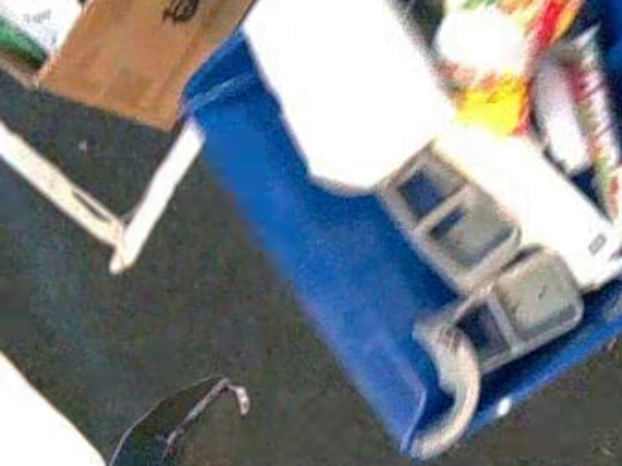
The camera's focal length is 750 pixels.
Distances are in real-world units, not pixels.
How much distance lies between pixel 46,24 and pixel 479,302, point to point?

Roughly 457 millimetres.

What's the depth to pixel 479,302?

Roughly 479 millimetres.

Kindly provide the distance between pixel 207,19 and pixel 69,78.

Roughly 144 millimetres.

What distance separates pixel 46,24 from the camera?

Roughly 703 millimetres.

